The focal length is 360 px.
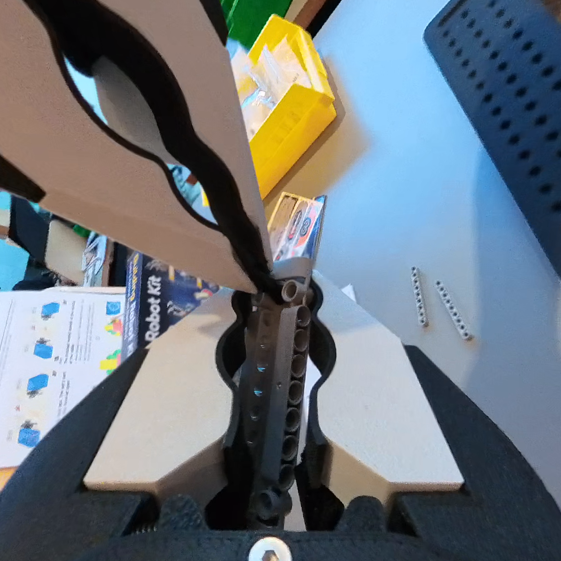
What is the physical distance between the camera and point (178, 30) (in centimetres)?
9.1

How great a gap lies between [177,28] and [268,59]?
65.7cm

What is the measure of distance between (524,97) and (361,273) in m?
0.246

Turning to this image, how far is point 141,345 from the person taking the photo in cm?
47.2

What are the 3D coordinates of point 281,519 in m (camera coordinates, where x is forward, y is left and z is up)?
(0.097, 0.000, -0.069)

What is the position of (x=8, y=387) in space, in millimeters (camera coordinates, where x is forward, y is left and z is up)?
(505, 385, -157)

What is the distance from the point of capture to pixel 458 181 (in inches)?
16.37

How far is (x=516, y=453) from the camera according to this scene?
2.57 inches

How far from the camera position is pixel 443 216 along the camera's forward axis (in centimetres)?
42.1

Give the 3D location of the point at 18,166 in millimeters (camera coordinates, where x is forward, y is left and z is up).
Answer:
(74, 51, 22)

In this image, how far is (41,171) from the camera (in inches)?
2.99

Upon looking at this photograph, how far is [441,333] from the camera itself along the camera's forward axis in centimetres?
38.4

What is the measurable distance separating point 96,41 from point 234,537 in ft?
0.360

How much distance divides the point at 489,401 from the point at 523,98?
0.956ft

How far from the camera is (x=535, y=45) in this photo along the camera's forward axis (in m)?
0.371

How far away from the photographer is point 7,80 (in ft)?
0.235
